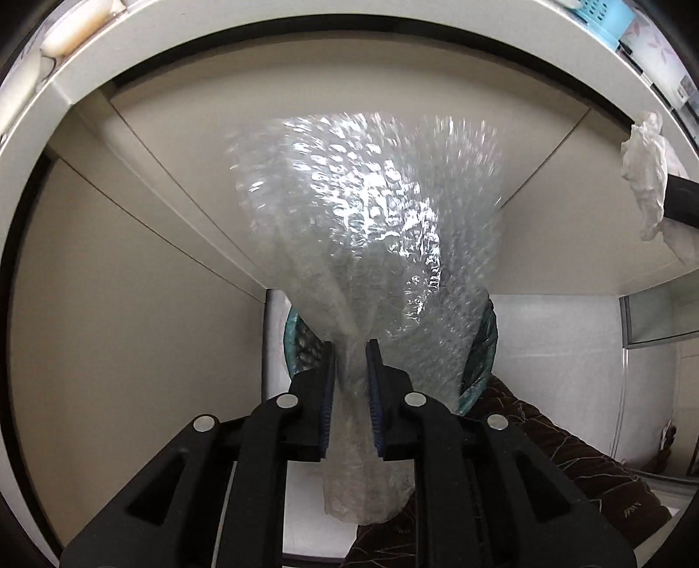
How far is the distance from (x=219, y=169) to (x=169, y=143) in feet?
0.202

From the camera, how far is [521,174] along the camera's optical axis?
21.5 cm

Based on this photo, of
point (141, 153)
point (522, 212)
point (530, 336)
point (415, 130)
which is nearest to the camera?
point (415, 130)

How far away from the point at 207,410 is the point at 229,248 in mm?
289

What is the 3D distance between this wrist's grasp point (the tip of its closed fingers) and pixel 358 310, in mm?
25

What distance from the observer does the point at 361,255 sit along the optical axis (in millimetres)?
126

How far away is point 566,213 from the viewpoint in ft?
0.861

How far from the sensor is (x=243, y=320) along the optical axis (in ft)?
1.894

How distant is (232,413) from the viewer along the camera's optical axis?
48.8 centimetres

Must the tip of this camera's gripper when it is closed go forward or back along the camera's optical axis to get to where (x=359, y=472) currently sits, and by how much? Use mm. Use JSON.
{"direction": "back", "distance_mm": 18}

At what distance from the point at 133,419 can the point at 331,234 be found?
0.294 metres

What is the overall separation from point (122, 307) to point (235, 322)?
0.329 meters

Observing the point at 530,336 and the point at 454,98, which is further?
the point at 530,336

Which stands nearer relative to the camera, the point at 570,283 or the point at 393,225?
the point at 393,225

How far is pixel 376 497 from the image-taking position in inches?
4.32

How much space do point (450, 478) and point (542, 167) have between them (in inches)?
11.04

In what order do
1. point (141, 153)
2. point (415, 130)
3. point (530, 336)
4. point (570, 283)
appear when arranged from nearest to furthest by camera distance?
point (415, 130) < point (141, 153) < point (570, 283) < point (530, 336)

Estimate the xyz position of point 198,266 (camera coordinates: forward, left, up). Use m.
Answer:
(0.379, 0.235, 0.032)

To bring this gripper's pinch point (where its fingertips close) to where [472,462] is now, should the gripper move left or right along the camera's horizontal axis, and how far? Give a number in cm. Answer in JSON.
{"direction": "right", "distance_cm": 3.6}

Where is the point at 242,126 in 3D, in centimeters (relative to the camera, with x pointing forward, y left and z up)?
(17.8, 8.5, 13.0)

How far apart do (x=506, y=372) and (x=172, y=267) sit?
97.7 centimetres

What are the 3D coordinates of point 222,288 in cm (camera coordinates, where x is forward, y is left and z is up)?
(47.1, 23.6, -0.2)

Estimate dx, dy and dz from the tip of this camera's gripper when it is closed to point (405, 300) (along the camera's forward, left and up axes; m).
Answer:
(0.003, -0.029, 0.028)

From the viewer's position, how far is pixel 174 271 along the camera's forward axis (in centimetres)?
31.3

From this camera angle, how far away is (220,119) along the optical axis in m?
0.167

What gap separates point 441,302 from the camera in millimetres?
139

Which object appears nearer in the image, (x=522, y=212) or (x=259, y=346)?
(x=522, y=212)
